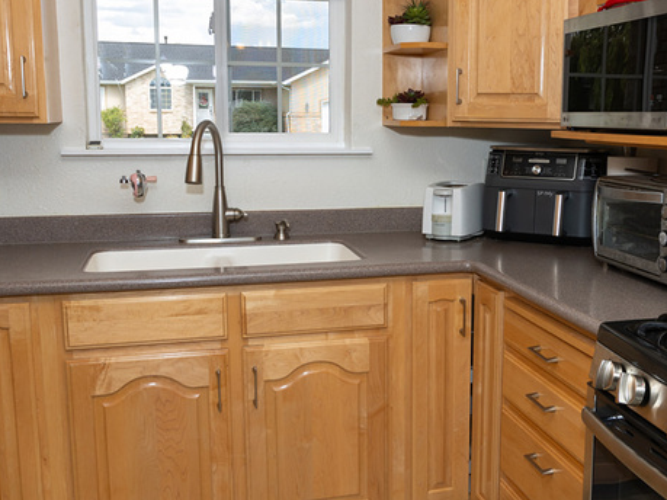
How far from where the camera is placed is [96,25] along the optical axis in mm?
2795

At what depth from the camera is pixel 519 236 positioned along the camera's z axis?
8.69ft

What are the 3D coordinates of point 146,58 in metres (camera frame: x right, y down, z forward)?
(-0.64, -0.66, 2.85)

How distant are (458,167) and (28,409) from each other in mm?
1676

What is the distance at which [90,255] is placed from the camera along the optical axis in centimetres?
255

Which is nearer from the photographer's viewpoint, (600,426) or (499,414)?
(600,426)

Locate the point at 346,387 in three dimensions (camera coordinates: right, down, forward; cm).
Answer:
(4, 40, 237)

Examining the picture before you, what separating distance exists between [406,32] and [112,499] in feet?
5.60

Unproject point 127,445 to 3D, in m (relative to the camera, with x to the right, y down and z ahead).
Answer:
(-0.56, 0.54, 2.27)

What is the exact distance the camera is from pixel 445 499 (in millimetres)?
2482

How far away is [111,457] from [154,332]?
0.37 meters

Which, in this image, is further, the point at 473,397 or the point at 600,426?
the point at 473,397

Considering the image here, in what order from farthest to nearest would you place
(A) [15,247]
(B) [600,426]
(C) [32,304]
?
1. (A) [15,247]
2. (C) [32,304]
3. (B) [600,426]

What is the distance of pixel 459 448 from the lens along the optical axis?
2.46 metres

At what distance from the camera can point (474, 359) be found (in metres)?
2.41

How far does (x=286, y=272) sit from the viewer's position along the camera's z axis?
2.26 m

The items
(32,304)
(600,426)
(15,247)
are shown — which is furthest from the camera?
(15,247)

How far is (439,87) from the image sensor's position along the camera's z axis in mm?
2743

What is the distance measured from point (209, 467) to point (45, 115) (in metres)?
1.12

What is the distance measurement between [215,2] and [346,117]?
0.60m

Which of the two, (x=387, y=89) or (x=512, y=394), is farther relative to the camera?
(x=387, y=89)

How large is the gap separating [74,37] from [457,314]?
1.53m

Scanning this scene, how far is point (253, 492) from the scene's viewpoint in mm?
2359
